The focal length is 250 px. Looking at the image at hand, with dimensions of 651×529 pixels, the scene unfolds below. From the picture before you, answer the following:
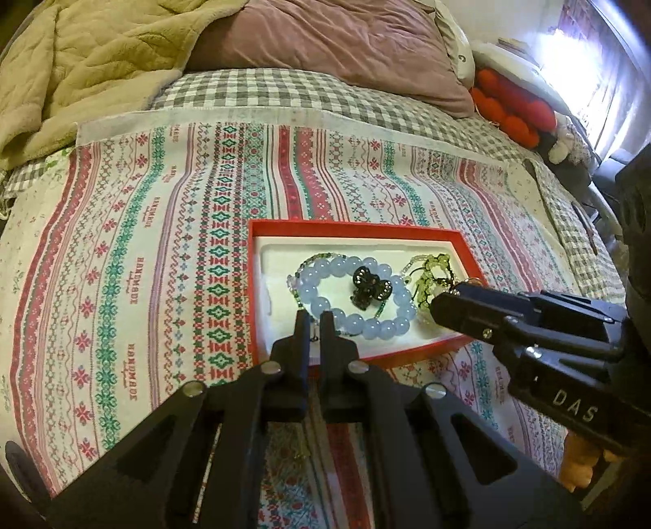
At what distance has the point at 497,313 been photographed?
0.090 m

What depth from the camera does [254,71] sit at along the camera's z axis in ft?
1.151

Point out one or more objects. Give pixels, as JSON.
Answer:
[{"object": "blue bracelet", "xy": [358, 322]}]

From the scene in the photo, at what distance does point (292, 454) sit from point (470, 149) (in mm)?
572

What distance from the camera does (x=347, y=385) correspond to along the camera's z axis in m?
0.072

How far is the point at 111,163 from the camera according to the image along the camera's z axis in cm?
22.3

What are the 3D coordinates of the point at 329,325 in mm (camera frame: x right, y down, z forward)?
(7, 30, 108)

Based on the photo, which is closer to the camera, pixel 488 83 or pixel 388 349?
pixel 388 349

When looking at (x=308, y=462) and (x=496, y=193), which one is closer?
(x=308, y=462)

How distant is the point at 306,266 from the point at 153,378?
12.8 cm

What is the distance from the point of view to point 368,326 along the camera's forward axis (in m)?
0.143

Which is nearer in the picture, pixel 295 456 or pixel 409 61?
pixel 295 456

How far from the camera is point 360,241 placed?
17.9 cm

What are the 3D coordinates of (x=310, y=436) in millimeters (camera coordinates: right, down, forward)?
(-3, 113, 129)

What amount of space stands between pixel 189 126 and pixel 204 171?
0.065 m

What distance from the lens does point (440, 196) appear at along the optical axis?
0.979 feet

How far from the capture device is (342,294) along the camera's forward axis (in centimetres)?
15.4

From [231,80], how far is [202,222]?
0.912ft
